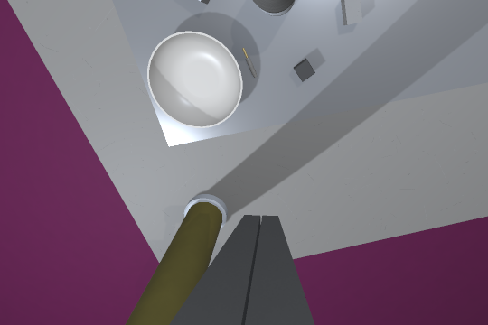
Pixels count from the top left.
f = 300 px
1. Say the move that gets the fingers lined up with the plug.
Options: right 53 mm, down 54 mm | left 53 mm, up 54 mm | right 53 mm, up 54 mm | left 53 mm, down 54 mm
left 53 mm, up 54 mm
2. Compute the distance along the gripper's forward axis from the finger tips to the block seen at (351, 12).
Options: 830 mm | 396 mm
396 mm
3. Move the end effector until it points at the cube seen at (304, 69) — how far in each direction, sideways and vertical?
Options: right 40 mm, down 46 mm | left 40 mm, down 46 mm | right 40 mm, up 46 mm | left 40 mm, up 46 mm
right 40 mm, up 46 mm
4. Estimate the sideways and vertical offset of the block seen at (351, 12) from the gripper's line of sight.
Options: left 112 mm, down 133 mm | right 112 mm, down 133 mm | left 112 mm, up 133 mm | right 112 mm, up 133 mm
right 112 mm, up 133 mm
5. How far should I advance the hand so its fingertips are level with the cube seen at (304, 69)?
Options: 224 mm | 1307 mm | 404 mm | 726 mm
404 mm
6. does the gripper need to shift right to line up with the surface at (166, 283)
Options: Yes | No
No
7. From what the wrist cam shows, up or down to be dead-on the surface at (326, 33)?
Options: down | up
up
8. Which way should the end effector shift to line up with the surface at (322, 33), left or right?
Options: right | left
right
